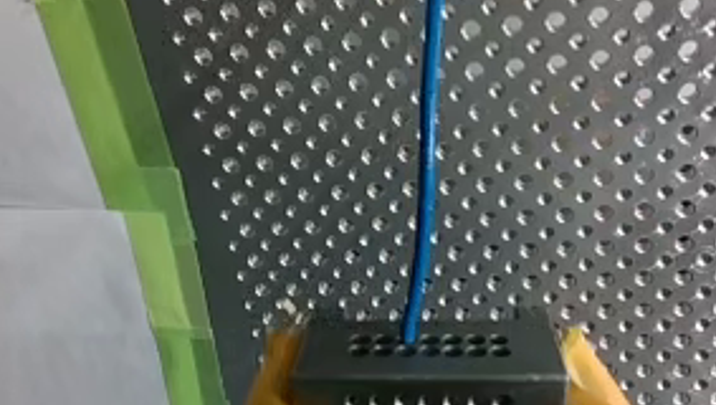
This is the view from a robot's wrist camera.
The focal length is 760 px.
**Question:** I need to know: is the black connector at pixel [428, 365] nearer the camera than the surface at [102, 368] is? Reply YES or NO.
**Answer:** YES

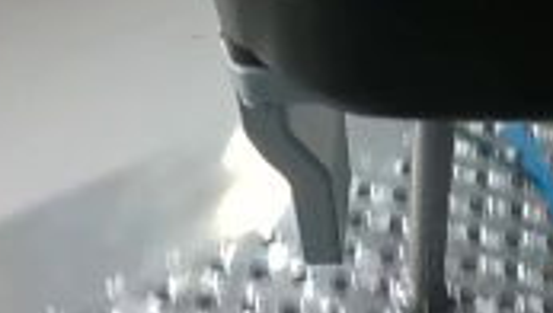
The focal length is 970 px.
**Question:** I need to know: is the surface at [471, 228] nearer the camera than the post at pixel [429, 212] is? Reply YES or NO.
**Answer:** NO

